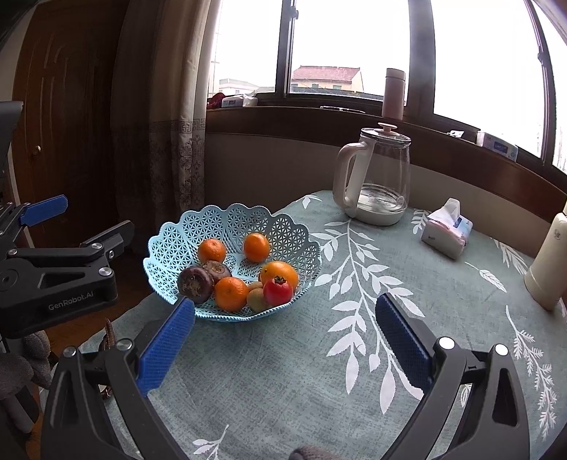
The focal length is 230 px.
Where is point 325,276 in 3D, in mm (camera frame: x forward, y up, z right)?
(305, -64, 58)

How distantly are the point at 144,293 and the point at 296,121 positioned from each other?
3.920ft

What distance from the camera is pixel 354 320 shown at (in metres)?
0.244

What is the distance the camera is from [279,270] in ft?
0.769

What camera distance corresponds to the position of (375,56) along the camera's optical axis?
57.8 centimetres

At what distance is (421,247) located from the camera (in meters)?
0.370

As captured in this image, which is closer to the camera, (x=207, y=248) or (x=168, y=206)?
(x=207, y=248)

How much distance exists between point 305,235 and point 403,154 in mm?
272

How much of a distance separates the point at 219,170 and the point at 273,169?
0.293 m

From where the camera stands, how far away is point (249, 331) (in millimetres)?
223

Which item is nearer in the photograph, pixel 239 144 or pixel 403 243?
pixel 403 243

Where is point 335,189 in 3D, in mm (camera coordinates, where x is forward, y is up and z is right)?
(422, 78, 99)

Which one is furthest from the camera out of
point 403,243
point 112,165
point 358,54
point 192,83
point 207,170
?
point 112,165

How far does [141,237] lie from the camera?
4.353 ft

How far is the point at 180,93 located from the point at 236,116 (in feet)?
0.884

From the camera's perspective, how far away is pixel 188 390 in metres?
0.153

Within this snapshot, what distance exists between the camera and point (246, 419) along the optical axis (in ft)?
0.458

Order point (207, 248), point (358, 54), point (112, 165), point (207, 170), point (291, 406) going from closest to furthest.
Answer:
point (291, 406)
point (207, 248)
point (358, 54)
point (207, 170)
point (112, 165)

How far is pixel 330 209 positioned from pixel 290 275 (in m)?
0.277

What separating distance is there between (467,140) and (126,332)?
31.96 inches

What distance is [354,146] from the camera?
376 mm

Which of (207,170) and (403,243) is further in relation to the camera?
(207,170)

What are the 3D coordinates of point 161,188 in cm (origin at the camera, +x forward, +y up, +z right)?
(97.0, 20.2, -59.3)
